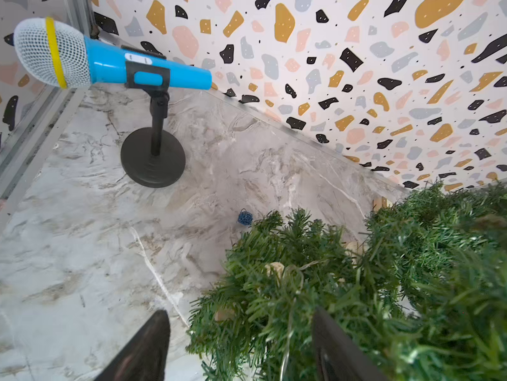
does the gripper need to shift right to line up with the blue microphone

no

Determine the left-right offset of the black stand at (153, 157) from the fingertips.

left by 16.3 centimeters

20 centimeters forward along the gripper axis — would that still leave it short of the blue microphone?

no

